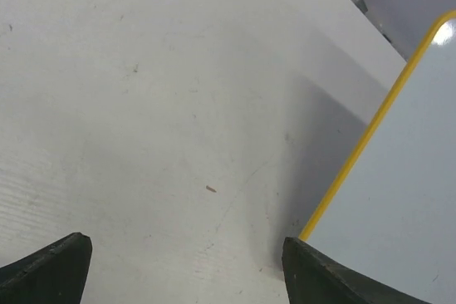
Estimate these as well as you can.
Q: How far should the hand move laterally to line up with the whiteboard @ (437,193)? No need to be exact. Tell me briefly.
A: Should be 0.27 m right.
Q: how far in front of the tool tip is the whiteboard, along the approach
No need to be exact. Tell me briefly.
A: Around 0.17 m forward.
